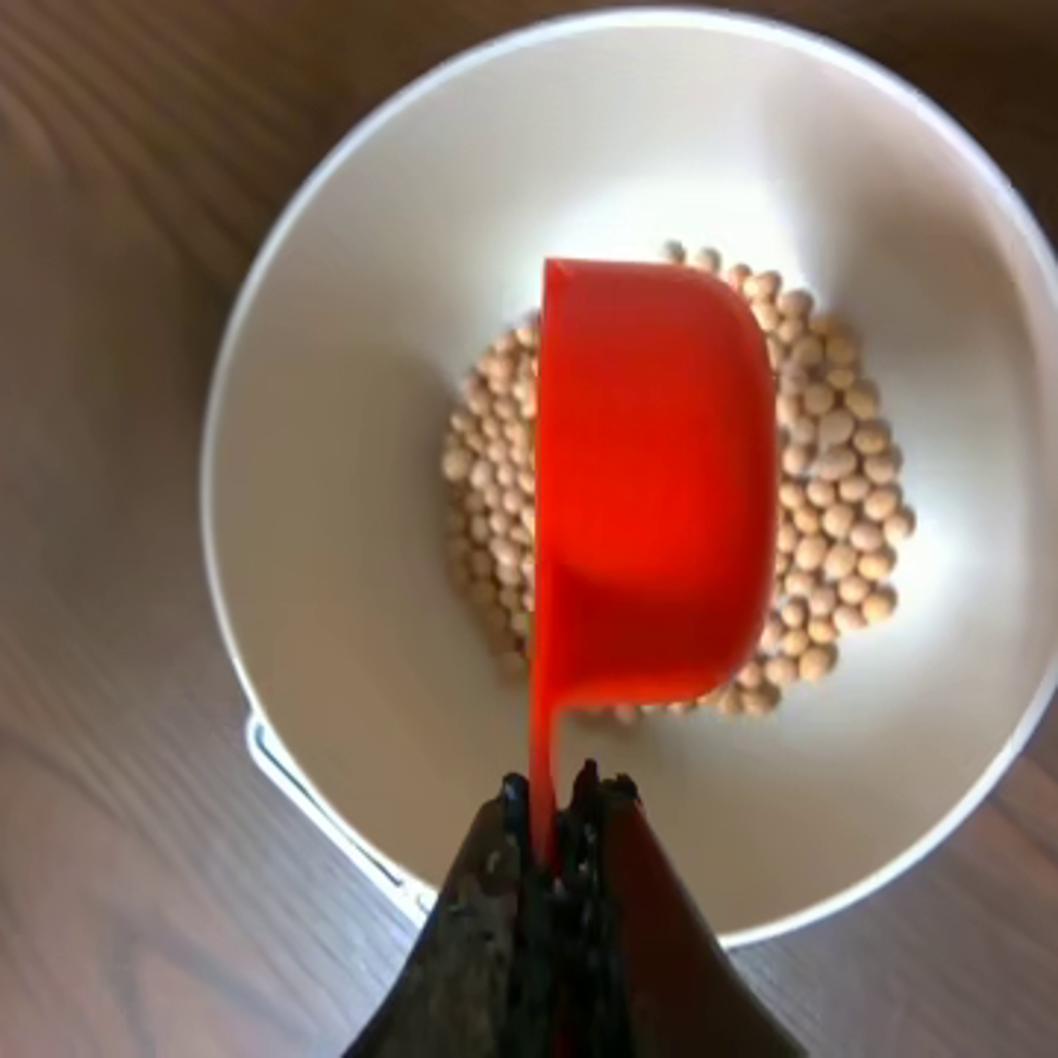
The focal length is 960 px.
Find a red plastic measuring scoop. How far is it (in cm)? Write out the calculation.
Position in the image: (653, 407)
Endpoints: (536, 559), (768, 564)
Size in the image = sqrt((768 - 536)^2 + (564 - 559)^2) = 232 px
Actual size: about 2.4 cm
Depth = focal length * actual size / size in the image = 960 * 2.4 / 232 = 9.9 cm
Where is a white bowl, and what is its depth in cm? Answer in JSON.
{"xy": [630, 130], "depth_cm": 18.9}
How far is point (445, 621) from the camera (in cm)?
24.2
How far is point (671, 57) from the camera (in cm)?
16.9
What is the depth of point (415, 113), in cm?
18.7
